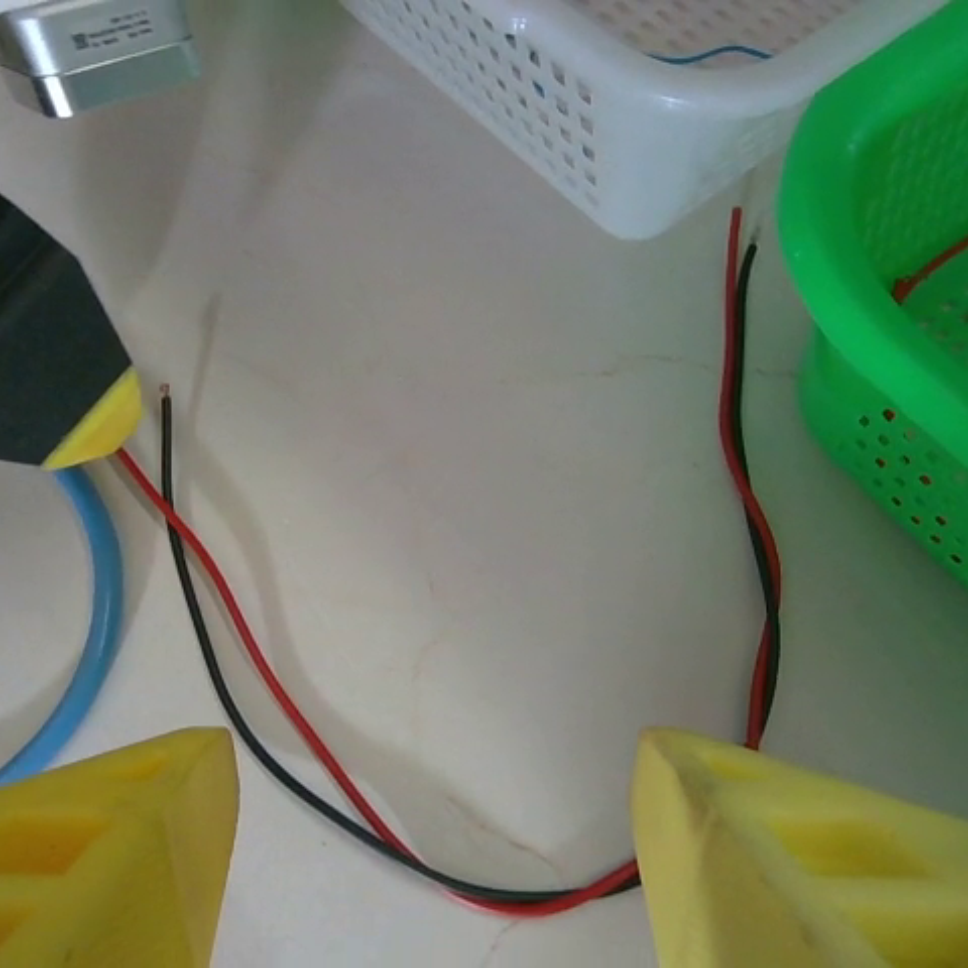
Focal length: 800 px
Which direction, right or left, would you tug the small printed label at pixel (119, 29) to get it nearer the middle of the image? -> right
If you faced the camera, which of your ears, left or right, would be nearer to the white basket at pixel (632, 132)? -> left
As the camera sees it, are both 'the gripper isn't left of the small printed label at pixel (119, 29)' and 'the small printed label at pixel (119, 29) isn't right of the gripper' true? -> yes
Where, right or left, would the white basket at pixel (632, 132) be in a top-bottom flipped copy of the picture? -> right
